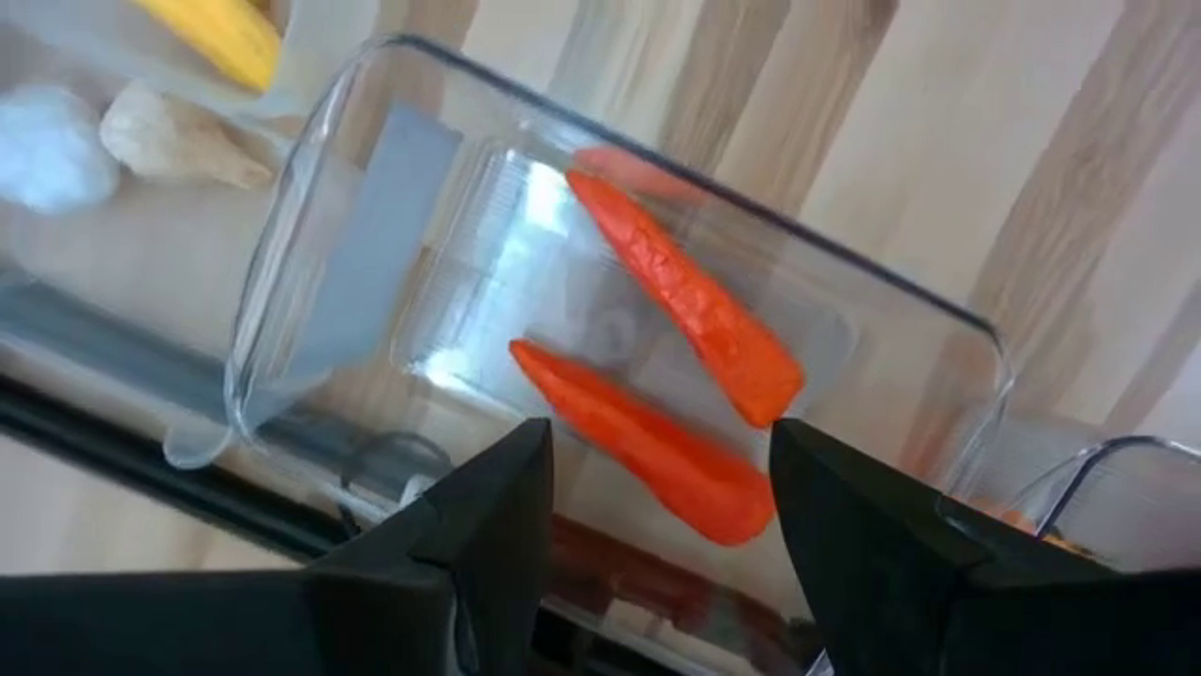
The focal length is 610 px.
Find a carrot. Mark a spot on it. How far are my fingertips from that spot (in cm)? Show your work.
Where the fingertips would meet: pixel (662, 450), depth ≈ 11.0 cm
Carrot: pixel (706, 485), depth ≈ 28.8 cm
Ahead = object depth - fingertip depth = 28.8 - 11.0 = 17.8 cm
Right of the fingertips ≈ 3.7 cm
Down from the fingertips ≈ 4.8 cm
Total distance = √(ahead² + right² + down²) = √(17.8² + 3.7² + 4.8²) = 18.8 cm
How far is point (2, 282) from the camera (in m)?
0.306
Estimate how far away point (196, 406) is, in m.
0.293
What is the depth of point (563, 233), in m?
0.295
